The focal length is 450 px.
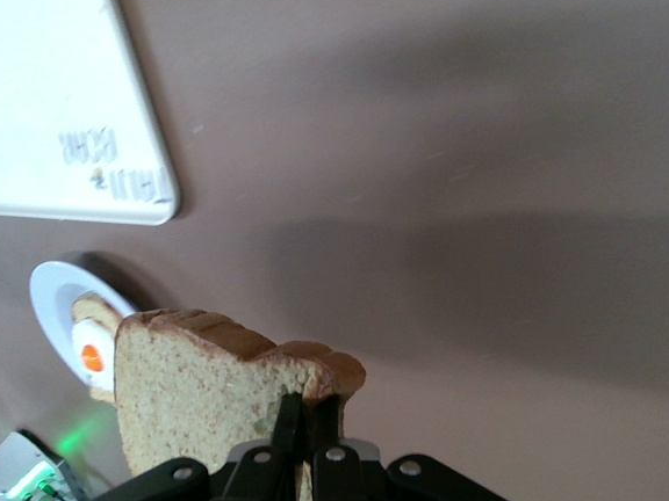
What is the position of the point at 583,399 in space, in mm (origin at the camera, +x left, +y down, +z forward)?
(-165, 99, 292)

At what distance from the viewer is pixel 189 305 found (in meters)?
0.454

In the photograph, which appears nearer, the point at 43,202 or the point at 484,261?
the point at 484,261

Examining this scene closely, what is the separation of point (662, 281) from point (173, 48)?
1.125ft

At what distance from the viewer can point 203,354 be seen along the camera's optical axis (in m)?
0.182

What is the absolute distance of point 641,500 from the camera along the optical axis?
1.003 ft

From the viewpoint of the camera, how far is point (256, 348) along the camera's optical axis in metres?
0.178

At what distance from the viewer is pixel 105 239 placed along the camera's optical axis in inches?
18.62

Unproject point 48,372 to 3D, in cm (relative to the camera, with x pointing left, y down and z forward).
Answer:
(46.1, 19.8, 72.3)

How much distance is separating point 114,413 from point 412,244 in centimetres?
58.6

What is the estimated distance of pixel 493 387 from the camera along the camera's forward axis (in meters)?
0.323

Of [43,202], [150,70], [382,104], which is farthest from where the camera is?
[43,202]

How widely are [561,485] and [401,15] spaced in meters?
0.346

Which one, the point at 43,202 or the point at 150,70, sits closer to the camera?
the point at 150,70

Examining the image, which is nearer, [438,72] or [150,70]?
[438,72]

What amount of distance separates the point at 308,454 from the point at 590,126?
0.202 metres

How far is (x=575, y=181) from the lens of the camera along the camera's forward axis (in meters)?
0.236

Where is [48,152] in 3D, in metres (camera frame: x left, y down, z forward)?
(0.283, -0.097, 0.445)

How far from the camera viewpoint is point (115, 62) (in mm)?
349

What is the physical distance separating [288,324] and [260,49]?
0.222m

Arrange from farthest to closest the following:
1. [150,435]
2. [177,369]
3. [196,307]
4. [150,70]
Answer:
[196,307]
[150,70]
[150,435]
[177,369]

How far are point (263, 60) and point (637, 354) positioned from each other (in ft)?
0.962

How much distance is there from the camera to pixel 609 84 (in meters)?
0.210
